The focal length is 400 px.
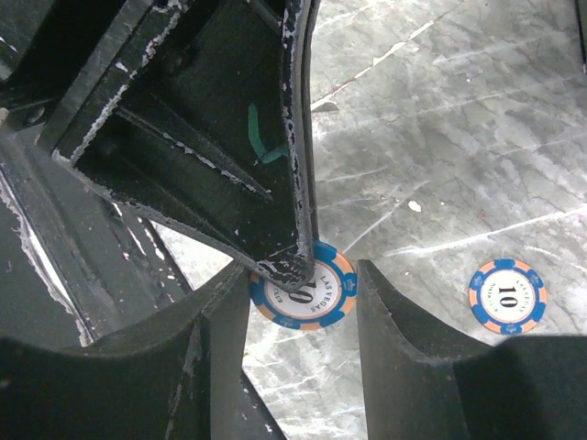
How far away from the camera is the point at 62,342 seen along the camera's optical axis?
24.3cm

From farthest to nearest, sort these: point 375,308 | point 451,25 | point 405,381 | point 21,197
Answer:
point 21,197
point 451,25
point 375,308
point 405,381

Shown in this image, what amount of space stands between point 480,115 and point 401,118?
1.78 inches

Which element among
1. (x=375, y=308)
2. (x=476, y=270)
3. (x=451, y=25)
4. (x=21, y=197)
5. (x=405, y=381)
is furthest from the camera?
(x=21, y=197)

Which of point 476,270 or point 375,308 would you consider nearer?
point 375,308

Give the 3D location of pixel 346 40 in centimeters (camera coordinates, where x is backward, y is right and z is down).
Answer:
(-24.4, 3.3, -11.1)

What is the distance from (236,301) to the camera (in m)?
0.119

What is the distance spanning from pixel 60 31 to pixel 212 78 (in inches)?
1.35

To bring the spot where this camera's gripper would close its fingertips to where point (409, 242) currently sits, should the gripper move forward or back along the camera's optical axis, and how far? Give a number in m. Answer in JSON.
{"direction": "forward", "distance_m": 0.072}

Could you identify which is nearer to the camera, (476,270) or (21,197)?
(476,270)

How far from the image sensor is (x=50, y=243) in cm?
25.6

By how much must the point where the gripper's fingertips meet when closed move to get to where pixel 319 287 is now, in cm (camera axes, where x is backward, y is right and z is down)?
(0.6, 0.6, 0.6)

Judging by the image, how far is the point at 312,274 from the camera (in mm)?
139

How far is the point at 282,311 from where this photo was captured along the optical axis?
150 mm

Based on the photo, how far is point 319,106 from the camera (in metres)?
0.241

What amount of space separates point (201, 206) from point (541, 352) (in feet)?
0.355

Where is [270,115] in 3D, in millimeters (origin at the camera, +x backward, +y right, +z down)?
(-110, -6, -29)

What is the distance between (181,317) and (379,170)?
16.6 centimetres

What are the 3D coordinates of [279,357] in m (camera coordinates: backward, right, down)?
(-0.225, -0.008, 0.077)

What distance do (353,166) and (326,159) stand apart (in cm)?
1.6

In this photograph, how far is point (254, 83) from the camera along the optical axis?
106mm

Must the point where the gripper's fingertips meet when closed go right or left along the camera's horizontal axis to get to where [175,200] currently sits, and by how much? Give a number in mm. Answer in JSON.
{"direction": "left", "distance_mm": 39}

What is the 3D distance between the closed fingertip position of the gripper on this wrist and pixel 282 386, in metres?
0.105

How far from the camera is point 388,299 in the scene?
0.329 feet

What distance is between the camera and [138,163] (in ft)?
0.386

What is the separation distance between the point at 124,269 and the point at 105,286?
1.5cm
